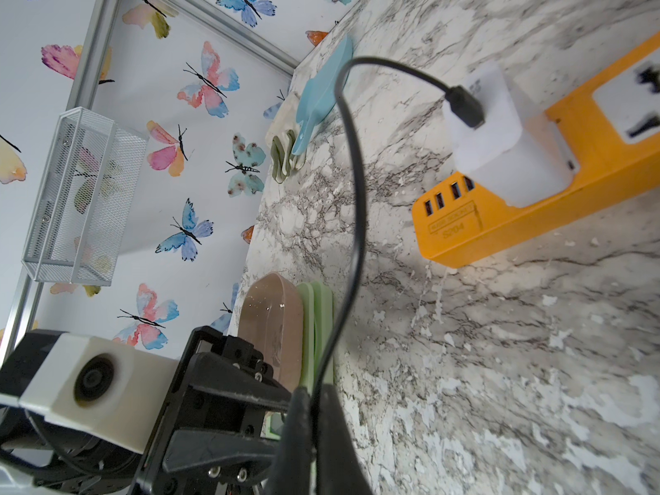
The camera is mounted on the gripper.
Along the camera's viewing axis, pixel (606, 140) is 13.9 centimeters out.
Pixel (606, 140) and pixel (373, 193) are 19.3 centimeters apart.
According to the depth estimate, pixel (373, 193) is 31.5 centimeters from the camera.
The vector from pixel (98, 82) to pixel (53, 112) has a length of 10.1 centimeters.
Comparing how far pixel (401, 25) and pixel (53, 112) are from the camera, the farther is pixel (53, 112).
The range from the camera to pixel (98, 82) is 50.6 centimeters.
